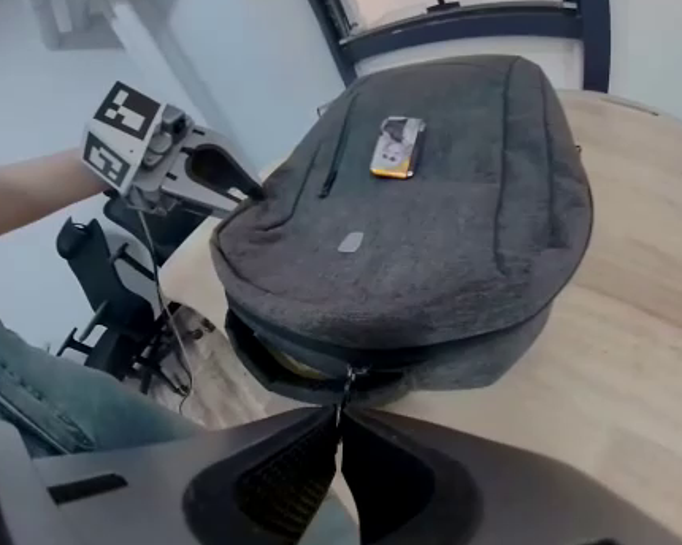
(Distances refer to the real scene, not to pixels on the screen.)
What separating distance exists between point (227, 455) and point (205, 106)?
5.120ft

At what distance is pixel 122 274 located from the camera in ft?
3.41

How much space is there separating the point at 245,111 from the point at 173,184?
1217mm

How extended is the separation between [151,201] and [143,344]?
4.094 ft

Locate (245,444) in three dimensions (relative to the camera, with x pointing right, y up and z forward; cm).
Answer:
(-2.9, -5.0, 5.8)

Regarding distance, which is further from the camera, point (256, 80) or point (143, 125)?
point (256, 80)

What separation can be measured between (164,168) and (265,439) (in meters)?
0.26

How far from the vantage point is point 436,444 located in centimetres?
5.8

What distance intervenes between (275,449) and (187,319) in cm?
183.0

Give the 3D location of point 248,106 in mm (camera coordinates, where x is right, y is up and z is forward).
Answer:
(-469, 846, 1054)

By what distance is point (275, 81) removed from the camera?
0.85 meters

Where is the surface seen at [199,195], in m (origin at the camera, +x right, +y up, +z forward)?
(-0.145, 0.080, 0.222)

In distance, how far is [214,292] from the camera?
11.16 inches

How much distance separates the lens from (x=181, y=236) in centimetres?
127.6

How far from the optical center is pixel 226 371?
1.13 metres

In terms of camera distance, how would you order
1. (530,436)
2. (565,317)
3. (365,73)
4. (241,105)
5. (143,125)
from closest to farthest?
(530,436) < (565,317) < (143,125) < (365,73) < (241,105)

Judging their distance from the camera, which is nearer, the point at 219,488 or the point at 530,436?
the point at 219,488

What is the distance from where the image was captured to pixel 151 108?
0.17 metres

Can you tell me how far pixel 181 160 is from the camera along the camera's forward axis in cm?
21.4

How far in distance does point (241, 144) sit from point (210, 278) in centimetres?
138.8

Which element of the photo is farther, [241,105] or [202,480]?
[241,105]

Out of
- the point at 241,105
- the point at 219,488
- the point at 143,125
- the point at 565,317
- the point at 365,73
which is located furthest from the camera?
the point at 241,105

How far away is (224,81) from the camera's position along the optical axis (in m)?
0.97
